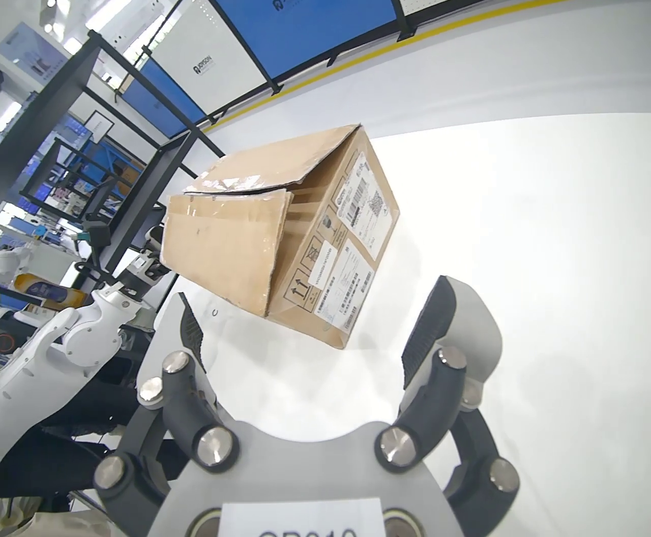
**what is distance of the point at (526, 155) to the camera
A) 32.1 cm B) 15.0 cm C) 7.0 cm**
A) 32.1 cm

**camera to the point at (240, 331) distance pls
A) 97.2 cm B) 47.5 cm**
B) 47.5 cm

**How much is the distance from the point at (269, 109) to the point at (67, 298)?
A) 497.2 cm B) 275.5 cm C) 897.3 cm**
B) 275.5 cm

**Distance of the point at (269, 109) from the lens?
A) 134.4 cm B) 541.1 cm C) 269.7 cm**
C) 269.7 cm

**In this picture, how far from the camera is the point at (557, 172)?
A) 29.2 cm B) 16.3 cm**
A) 29.2 cm

**From this vantage point, how far off is the point at (446, 106)?
A) 131.0 cm B) 72.6 cm**
A) 131.0 cm

**How far is the point at (67, 298) from where the picture was taken?
A) 119.6 cm B) 67.7 cm C) 211.4 cm D) 38.3 cm**
B) 67.7 cm

